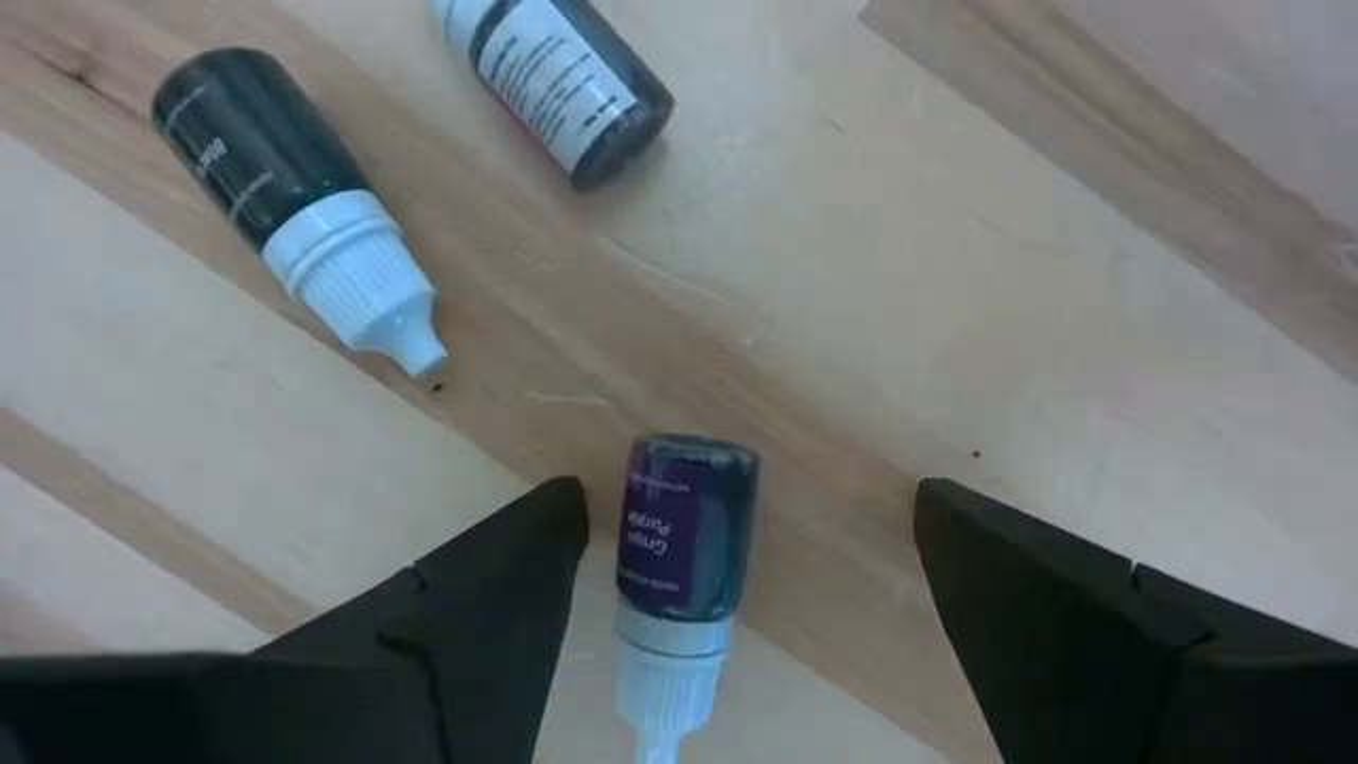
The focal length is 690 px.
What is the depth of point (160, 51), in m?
0.101
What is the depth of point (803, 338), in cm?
10.9
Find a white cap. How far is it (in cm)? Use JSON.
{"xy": [336, 255], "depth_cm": 8.9}
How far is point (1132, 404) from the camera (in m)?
0.112
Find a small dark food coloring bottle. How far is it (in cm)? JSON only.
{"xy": [686, 531], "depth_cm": 9.0}
